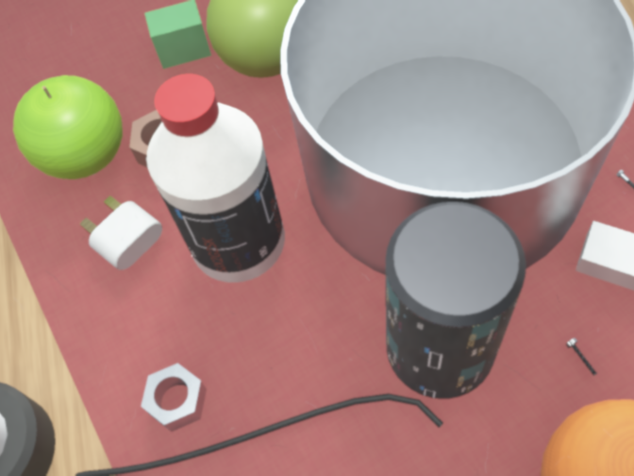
- Can you tell me which is farther away, the can seen at (450, 297) or the plug seen at (123, 233)?
- The plug
- The plug seen at (123, 233) is how far from the can seen at (450, 297)? I need it in cm.
- 24.3 cm
- Camera-to-surface at (504, 153) range? I need it in cm.
- 51.1 cm
- Measure the straight-line distance from the surface at (504, 153) to the surface at (623, 416). I need it in cm.
- 21.4 cm
- quick q: the surface at (592, 348) farther from cam than the surface at (427, 23)? Write 1 for yes and 0 for no.
- 0
